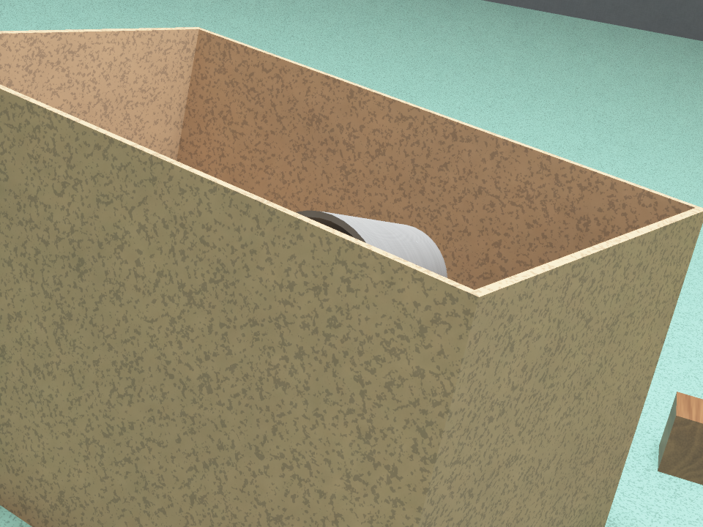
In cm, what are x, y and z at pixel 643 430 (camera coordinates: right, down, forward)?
(21.8, 12.5, 94.6)

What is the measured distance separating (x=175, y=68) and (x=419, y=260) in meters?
0.341

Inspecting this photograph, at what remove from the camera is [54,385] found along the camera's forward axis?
2.090 feet

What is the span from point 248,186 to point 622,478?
326mm

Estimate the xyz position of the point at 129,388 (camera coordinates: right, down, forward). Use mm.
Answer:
(-107, 60, 607)

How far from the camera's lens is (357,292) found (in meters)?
0.520

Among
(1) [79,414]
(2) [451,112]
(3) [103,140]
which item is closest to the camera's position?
(3) [103,140]

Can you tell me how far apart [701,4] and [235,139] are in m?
2.744

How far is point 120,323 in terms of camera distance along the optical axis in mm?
603

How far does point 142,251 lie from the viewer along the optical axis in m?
0.587

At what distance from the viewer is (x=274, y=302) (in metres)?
0.546

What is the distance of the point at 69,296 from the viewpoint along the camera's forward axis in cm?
62.0

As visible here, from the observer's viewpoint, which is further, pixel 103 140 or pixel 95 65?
pixel 95 65

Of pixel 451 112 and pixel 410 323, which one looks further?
pixel 451 112

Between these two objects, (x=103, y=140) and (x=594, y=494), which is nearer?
(x=103, y=140)

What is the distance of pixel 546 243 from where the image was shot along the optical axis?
752mm

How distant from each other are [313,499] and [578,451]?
0.582 ft

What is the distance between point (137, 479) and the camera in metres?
0.614

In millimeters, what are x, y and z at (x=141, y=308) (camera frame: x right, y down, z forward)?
(-98, 21, 593)

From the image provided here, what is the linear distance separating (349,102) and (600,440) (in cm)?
27.3

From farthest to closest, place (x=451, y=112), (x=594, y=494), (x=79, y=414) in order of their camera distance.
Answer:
(x=451, y=112)
(x=594, y=494)
(x=79, y=414)

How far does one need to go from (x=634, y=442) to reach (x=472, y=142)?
11.34 inches

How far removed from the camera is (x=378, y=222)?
0.598 metres
